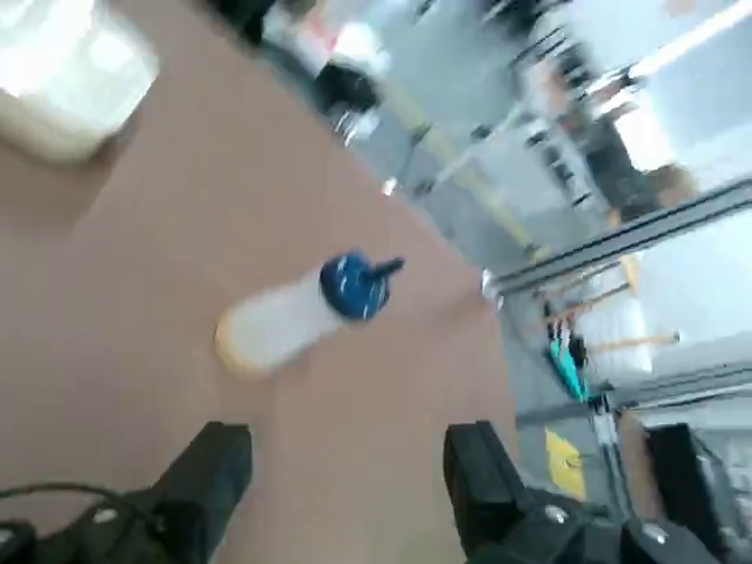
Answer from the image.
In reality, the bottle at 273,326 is 51 millimetres wide.
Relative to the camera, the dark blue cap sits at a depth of 337 millimetres.
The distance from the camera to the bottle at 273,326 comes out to 385 millimetres.
